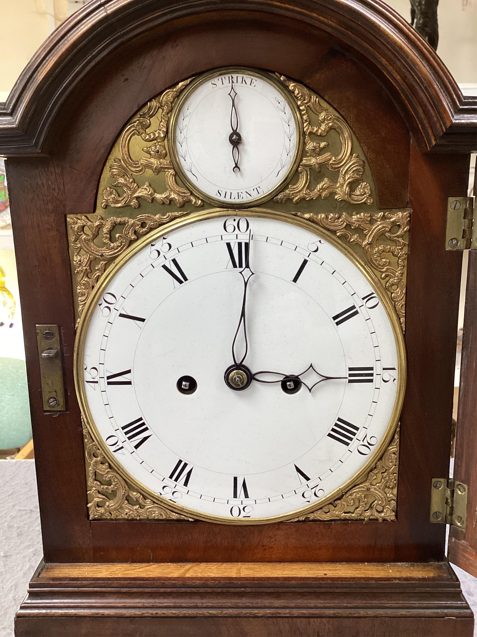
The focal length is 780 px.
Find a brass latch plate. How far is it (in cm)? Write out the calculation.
Pixel: (51, 367)
Edge pixels: (46, 325), (55, 411)
Size in pixels = sqrt((55 - 46)**2 + (411 - 325)**2) = 86 px
Real size ~ 5.1 cm
Depth = focal length * real size / size in pixels = 780 * 5.1 / 86 = 46.3 cm
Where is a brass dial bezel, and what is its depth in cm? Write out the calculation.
Pixel: (198, 218)
Edge pixels: (76, 346), (404, 376)
Size in pixels = sqrt((404 - 76)**2 + (376 - 346)**2) = 329 px
Real size ~ 18.9 cm
Depth = focal length * real size / size in pixels = 780 * 18.9 / 329 = 44.8 cm
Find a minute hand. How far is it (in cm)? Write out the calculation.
Pixel: (242, 319)
Edge pixels: (237, 366), (250, 231)
Size in pixels = sqrt((250 - 237)**2 + (366 - 231)**2) = 136 px
Real size ~ 7.6 cm
Depth = focal length * real size / size in pixels = 780 * 7.6 / 136 = 43.6 cm
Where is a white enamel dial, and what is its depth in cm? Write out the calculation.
Pixel: (197, 341)
Edge pixels: (80, 338), (400, 397)
Size in pixels = sqrt((400 - 80)**2 + (397 - 338)**2) = 325 px
Real size ~ 18.8 cm
Depth = focal length * real size / size in pixels = 780 * 18.8 / 325 = 45.1 cm
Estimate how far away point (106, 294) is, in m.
0.446
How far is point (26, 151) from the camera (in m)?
0.419
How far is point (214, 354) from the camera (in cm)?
44.9
